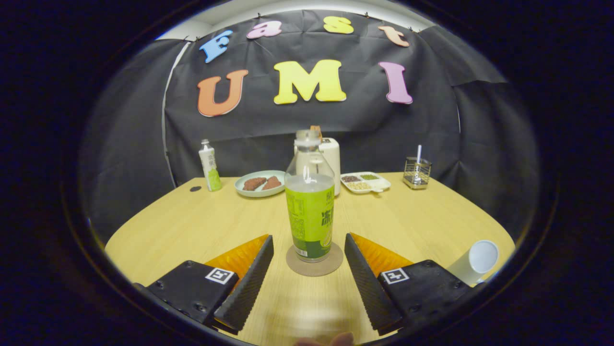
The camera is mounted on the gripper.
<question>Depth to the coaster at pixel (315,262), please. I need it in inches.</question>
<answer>8 inches</answer>
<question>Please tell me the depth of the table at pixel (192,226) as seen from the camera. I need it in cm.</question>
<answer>27 centimetres</answer>
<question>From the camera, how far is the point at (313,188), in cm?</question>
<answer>15 centimetres</answer>
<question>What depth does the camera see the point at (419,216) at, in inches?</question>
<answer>11 inches</answer>
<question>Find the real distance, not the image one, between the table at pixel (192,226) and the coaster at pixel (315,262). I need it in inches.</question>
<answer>12 inches</answer>
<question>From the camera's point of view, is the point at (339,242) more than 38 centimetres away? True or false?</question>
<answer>False</answer>
